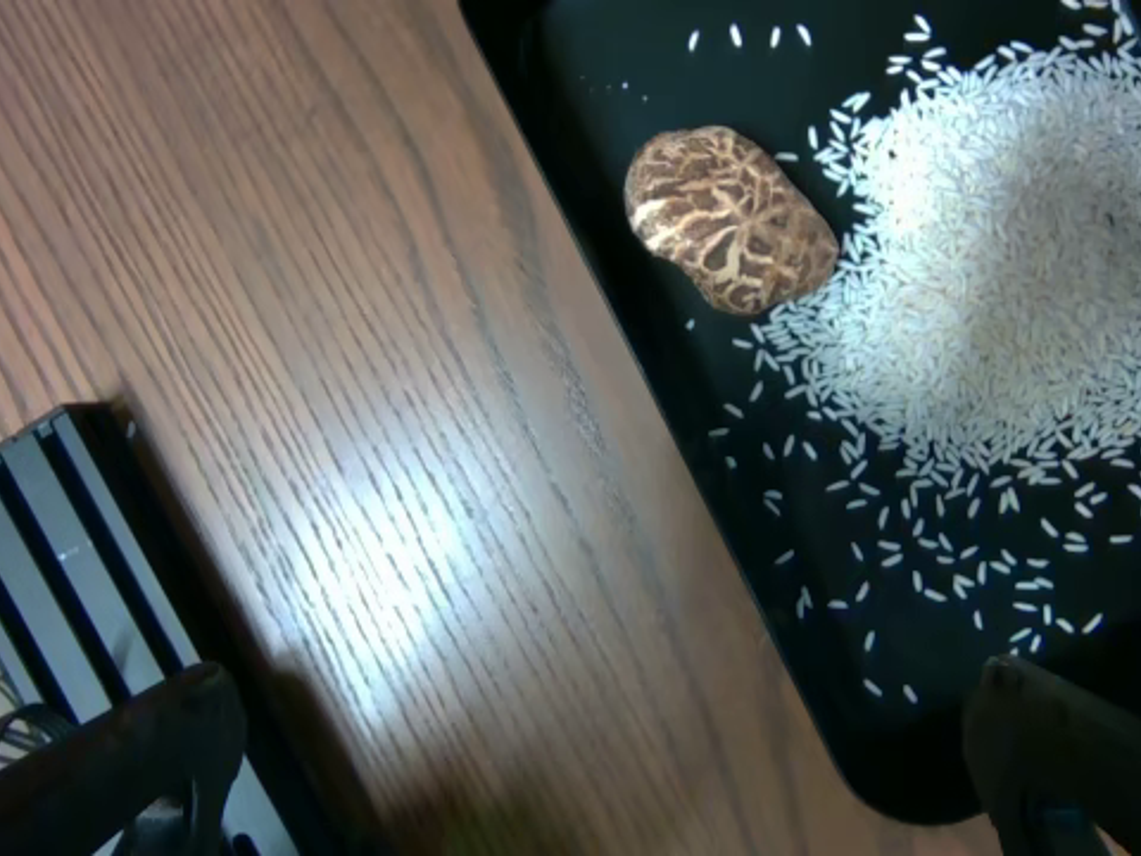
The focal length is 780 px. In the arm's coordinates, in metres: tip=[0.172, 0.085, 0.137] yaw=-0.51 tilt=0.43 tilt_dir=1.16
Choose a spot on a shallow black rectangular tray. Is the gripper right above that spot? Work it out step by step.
Shallow black rectangular tray: at (607, 84)
Where the gripper would land: (622, 519)
Error right in the image ≈ -0.006 m
Error up in the image ≈ 0.135 m
Image right, in the arm's axes = (cos(yaw), sin(yaw)) = (cos(-0.51), sin(-0.51)) = (0.873, -0.488)
Image up, in the arm's axes = (-sin(yaw), cos(yaw)) = (0.488, 0.873)
Move = error right × image right + error up × image up = -0.006 × (0.873, -0.488) + 0.135 × (0.488, 0.873) = (0.061, 0.121) m
New position = tip + move = (0.172, 0.085) + (0.061, 0.121) = (0.233, 0.206) m
Length of the move = √(0.061² + 0.121²) = 0.136 m
Lined up (within 0.02 m)? 0.136 ≥ 0.02, so no
